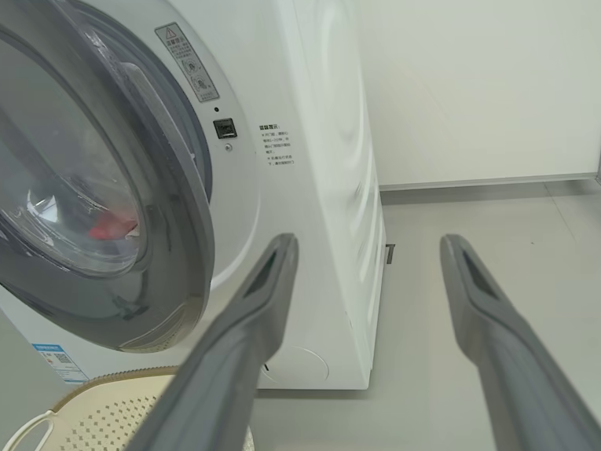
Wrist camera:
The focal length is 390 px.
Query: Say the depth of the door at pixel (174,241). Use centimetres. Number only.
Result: 33.8
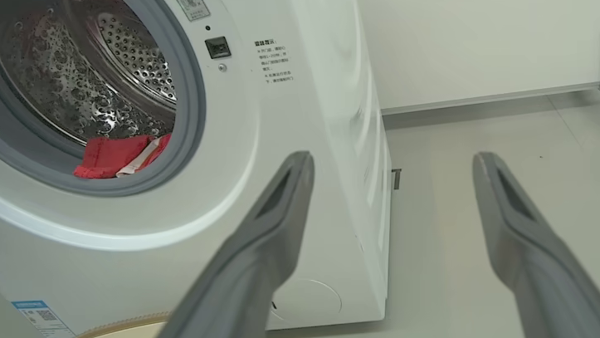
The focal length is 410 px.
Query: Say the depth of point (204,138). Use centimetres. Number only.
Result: 47.3
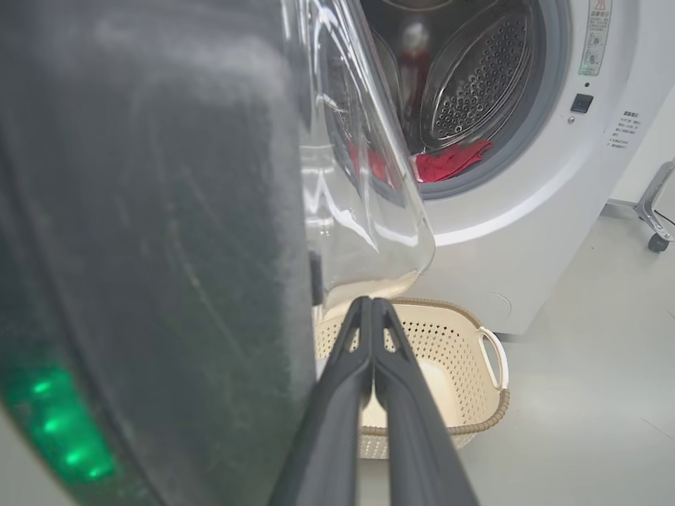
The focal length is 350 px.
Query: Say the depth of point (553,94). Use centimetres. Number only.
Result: 36.1
